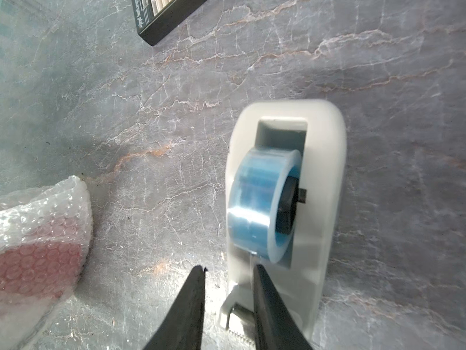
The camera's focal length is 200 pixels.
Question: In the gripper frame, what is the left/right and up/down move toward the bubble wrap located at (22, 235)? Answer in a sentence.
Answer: To line the gripper up with the bubble wrap located at (22, 235) in its own frame, it should move 16.4 centimeters left and 2.5 centimeters down.

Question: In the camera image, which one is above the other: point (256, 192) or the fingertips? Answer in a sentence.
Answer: Point (256, 192) appears above the fingertips in the camera image.

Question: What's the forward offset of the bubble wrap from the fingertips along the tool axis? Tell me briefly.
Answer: 5.3 centimeters along the approach axis.

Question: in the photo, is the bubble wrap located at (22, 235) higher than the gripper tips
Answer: Yes.

